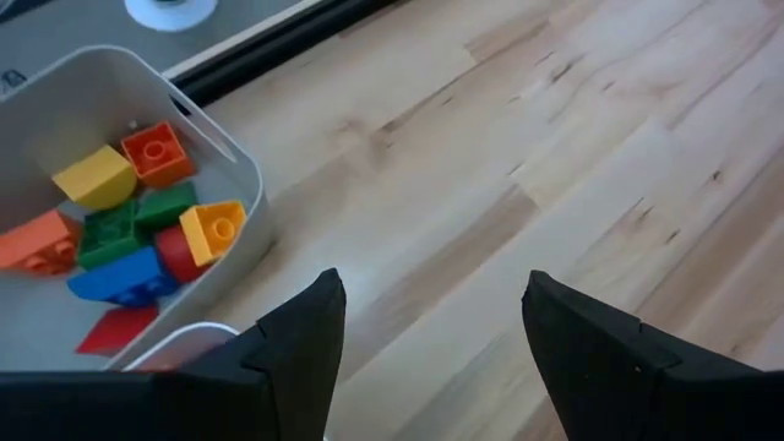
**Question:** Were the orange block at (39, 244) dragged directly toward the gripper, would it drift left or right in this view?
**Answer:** right

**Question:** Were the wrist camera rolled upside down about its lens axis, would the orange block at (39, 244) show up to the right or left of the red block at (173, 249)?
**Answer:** right

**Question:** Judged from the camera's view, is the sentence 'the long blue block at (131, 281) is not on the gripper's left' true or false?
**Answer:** false

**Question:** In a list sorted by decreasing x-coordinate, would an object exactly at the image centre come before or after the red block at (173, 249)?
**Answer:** before

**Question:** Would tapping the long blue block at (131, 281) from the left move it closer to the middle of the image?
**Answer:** yes

